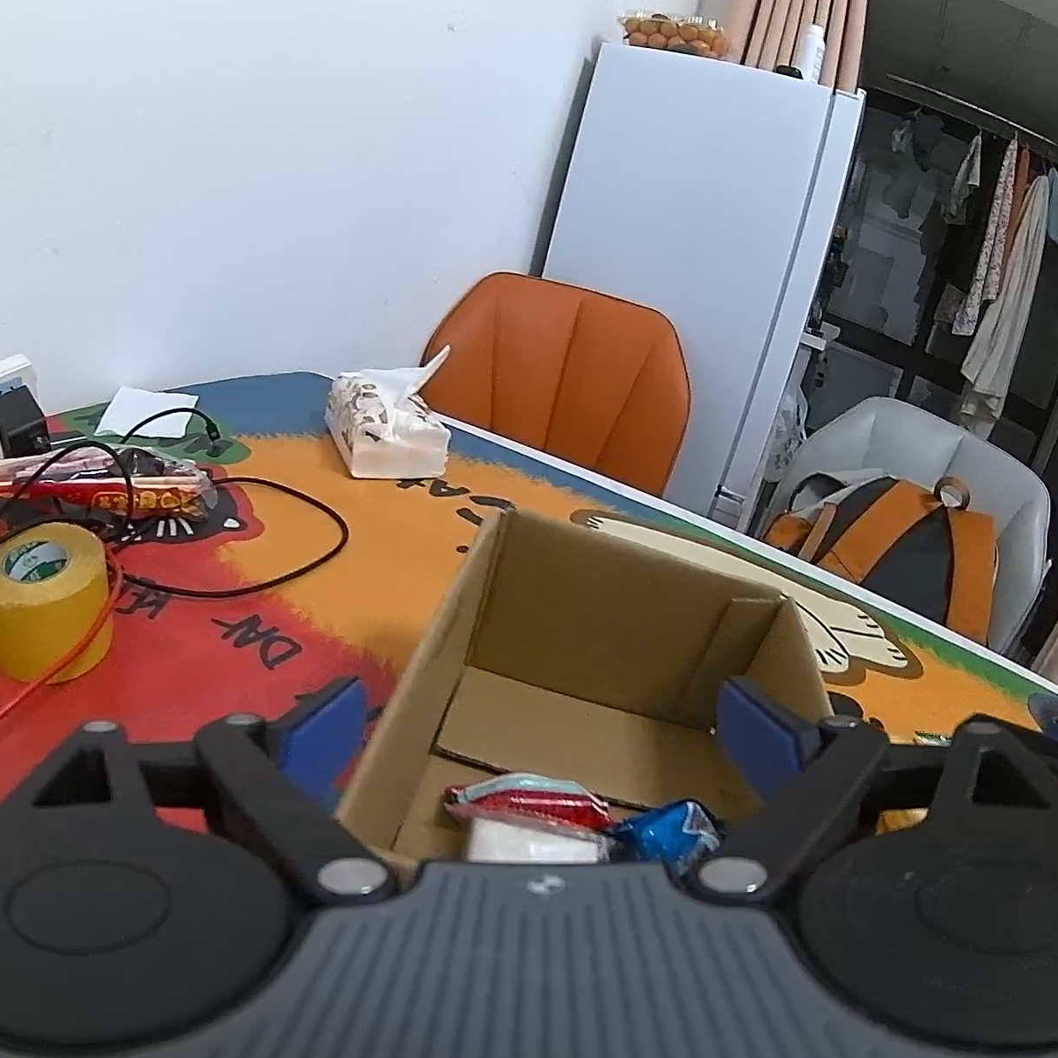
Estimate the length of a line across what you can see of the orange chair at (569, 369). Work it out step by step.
Real size: about 46.9 cm
Opposite edges: (441, 320), (689, 415)
Size in pixels = sqrt((689 - 441)^2 + (415 - 320)^2) = 266 px
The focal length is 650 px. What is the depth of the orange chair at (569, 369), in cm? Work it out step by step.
Distance = focal length * real size / size in pixels = 650 * 46.9 / 266 = 114.6 cm
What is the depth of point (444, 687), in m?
0.284
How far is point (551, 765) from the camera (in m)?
0.303
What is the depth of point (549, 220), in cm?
126.3
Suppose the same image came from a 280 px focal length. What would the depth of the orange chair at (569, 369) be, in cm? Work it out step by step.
Distance = focal length * real size / size in pixels = 280 * 46.9 / 266 = 49.4 cm
